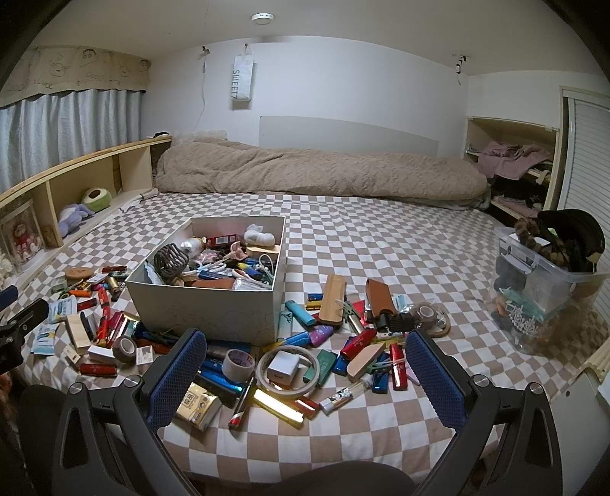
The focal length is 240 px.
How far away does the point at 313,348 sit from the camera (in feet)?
1.22

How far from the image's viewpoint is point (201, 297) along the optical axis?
316mm

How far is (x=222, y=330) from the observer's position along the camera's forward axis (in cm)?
35.0

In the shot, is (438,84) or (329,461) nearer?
(329,461)

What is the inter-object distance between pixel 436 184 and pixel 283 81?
1.05 metres

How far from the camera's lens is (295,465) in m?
0.20

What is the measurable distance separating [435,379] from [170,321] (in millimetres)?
392

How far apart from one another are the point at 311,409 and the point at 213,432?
134 mm

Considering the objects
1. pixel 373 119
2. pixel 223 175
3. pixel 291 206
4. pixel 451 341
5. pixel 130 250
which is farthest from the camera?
pixel 373 119

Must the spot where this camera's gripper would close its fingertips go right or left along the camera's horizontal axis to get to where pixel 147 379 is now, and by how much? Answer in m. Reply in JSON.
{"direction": "left", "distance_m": 0.060}

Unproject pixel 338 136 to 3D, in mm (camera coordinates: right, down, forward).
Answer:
(188, -764, 1274)

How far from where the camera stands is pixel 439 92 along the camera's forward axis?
3.520ft

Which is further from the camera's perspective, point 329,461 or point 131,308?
point 131,308

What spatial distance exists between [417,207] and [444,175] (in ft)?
0.94

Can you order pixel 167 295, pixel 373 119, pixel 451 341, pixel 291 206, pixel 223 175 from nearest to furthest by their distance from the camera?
pixel 167 295, pixel 451 341, pixel 291 206, pixel 223 175, pixel 373 119

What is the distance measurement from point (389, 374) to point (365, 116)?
140.5 cm

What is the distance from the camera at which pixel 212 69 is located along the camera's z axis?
100.7 centimetres

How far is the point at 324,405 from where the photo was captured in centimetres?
26.7

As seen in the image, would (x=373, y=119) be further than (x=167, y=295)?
Yes

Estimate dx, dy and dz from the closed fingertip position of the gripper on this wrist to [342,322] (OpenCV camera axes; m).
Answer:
(0.062, 0.070, 0.282)

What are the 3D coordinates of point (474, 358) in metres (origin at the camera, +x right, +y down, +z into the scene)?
(0.305, 0.175, 0.325)

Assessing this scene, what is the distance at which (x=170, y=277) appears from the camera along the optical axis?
1.271ft

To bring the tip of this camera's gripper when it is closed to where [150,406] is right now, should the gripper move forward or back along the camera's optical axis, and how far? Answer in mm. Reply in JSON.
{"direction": "back", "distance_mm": 74}

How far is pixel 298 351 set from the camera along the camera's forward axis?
1.117 feet

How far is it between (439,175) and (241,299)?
122.5 cm

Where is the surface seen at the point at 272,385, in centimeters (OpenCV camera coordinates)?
(-4.9, 17.1, 29.4)

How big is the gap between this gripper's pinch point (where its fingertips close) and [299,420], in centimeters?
20.0
